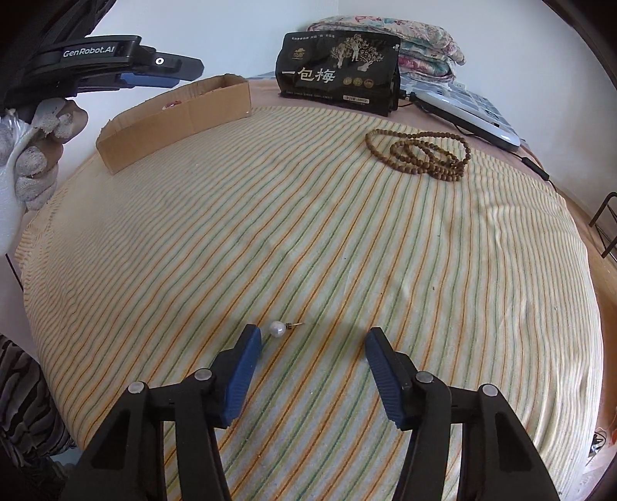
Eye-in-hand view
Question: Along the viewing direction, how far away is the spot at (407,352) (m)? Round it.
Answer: That's 0.11 metres.

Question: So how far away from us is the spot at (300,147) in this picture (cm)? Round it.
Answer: It's 24 centimetres away.

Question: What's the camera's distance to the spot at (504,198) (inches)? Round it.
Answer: About 8 inches from the camera.

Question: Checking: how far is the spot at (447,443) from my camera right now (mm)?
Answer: It's 42 millimetres away.

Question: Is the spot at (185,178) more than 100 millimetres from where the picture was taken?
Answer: Yep

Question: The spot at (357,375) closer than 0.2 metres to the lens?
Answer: Yep

